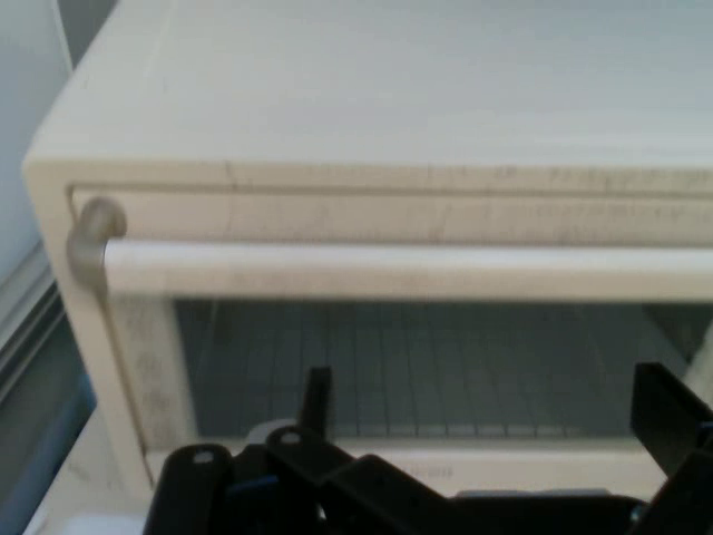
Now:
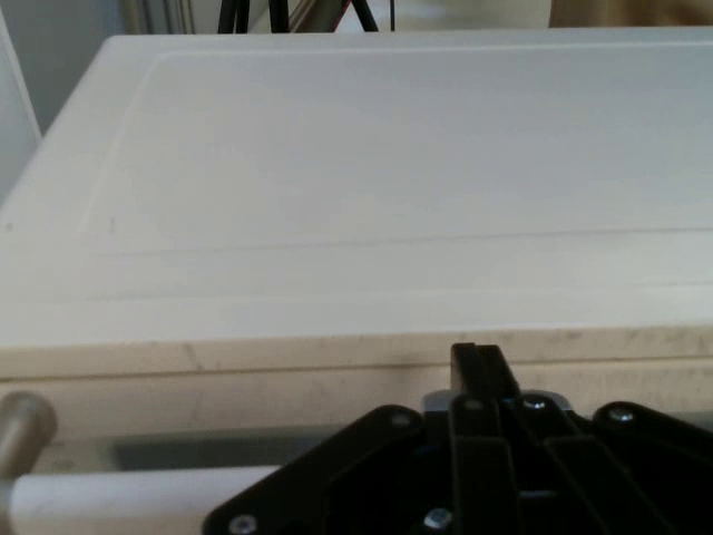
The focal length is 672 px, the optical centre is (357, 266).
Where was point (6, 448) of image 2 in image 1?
[94, 230]
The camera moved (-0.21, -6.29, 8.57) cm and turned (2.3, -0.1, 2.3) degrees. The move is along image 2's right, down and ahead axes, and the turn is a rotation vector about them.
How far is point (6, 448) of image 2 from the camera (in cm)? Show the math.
Same point in image 1: (94, 230)
Lens distortion: small
Without the rotation = (94, 230) rotated by (-2.3, 0.1, -2.3) degrees = (95, 268)
Disparity in y = 268 − 448 = -180 px
Pixels from centre = 268 − 266 = 2 px
Depth = (focal length × move down − pixels from centre × move ahead) ÷ disparity = (672 × (-6.29) − 2 × 8.57) ÷ (-180) = (-4226.88 − 17.14) ÷ (-180) = -4244.02 ÷ (-180) = 23.6 cm
